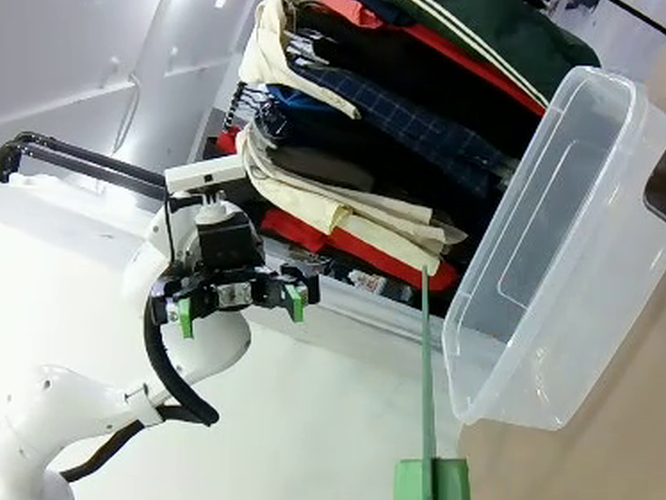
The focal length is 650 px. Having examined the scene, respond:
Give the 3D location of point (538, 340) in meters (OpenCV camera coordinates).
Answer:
(0.164, 0.072, 0.493)

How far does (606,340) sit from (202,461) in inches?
67.13

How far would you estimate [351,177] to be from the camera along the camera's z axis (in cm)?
177.7

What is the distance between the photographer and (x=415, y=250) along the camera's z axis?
1864 mm

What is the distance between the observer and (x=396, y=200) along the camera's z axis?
180.3 centimetres

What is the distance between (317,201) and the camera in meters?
1.783

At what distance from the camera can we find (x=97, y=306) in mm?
1822

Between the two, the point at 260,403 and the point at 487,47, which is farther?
the point at 260,403

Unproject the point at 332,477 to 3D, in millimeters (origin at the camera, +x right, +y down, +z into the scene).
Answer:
(-14, 708, 1921)

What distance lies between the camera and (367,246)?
6.341 ft

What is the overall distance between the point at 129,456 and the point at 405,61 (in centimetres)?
149.7

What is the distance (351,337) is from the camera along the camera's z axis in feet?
6.333

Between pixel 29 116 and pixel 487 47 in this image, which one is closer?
pixel 487 47

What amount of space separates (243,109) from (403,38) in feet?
1.853

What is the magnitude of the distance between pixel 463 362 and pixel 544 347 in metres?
0.144

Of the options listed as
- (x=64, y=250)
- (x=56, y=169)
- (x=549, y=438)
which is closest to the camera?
(x=549, y=438)

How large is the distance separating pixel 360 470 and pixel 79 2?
248.7 cm

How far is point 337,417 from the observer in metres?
1.862

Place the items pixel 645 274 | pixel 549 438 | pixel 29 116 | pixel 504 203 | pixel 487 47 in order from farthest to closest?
pixel 29 116 > pixel 487 47 > pixel 504 203 > pixel 549 438 > pixel 645 274

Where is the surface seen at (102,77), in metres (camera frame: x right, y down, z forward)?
(-1.359, -1.019, 3.519)

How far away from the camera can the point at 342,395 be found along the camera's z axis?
72.70 inches

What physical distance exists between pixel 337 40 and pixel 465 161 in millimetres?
469

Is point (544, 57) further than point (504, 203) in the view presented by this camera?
Yes
